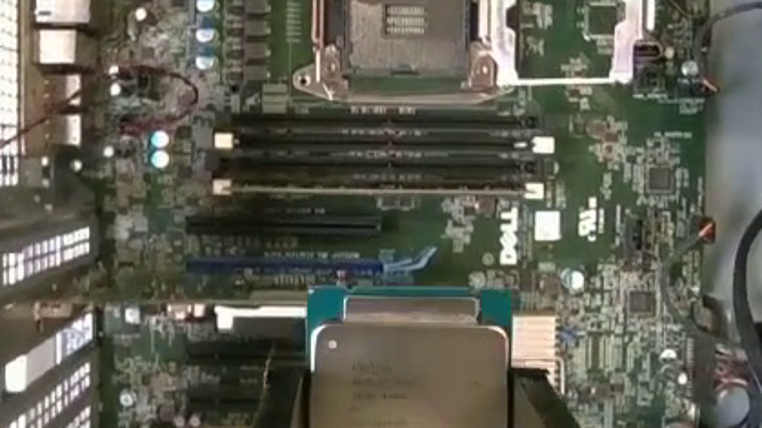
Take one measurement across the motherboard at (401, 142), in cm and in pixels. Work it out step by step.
True span ≈ 28.6 cm
Opposite edges: (97, 142), (702, 142)
Span in pixels = 702 - 97 = 605 px
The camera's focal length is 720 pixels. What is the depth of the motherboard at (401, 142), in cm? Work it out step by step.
Distance from the camera = focal length * true span / span in pixels = 720 * 28.6 / 605 = 34.0 cm
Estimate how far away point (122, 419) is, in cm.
34.2
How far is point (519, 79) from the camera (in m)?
0.34
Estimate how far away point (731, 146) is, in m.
0.36
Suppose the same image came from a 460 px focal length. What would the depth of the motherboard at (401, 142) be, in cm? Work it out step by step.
Distance from the camera = focal length * true span / span in pixels = 460 * 28.6 / 605 = 21.7 cm
